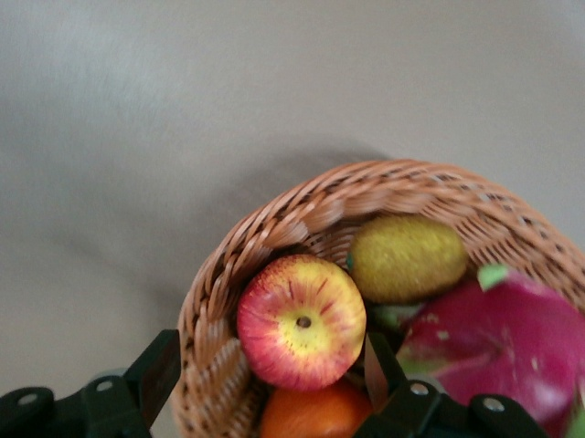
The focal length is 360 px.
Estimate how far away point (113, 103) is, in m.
0.228
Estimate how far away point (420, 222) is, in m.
0.195
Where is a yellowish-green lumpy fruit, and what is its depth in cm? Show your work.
Position in the image: (407, 257)
Opposite edges: (347, 259), (469, 259)
Size in pixels = 469 − 347 = 122 px
Real size ≈ 6.6 cm
Depth = focal length × real size ÷ size in pixels = 360 × 6.6 ÷ 122 = 19.5 cm
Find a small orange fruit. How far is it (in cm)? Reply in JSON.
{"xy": [311, 415], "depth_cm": 18.6}
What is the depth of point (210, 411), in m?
0.198
